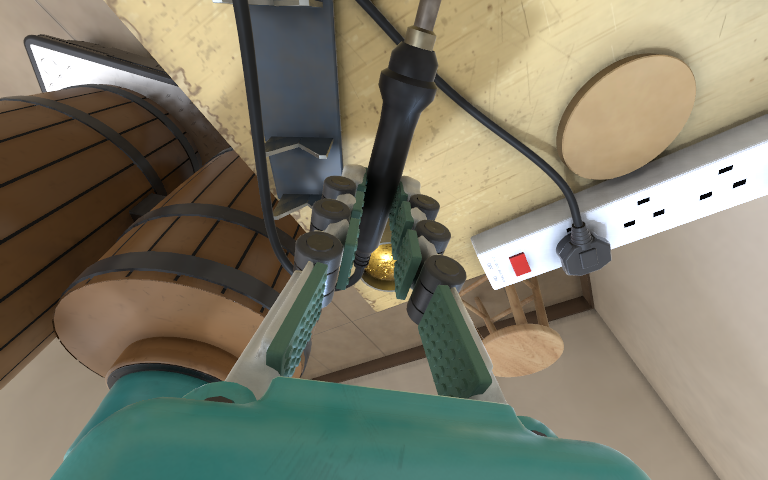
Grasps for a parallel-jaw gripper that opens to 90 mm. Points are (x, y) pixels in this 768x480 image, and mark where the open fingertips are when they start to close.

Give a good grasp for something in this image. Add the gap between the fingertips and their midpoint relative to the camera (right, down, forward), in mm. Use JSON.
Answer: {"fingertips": [[535, 204], [605, 211]], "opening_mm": 63, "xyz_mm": [160, -27, 249]}

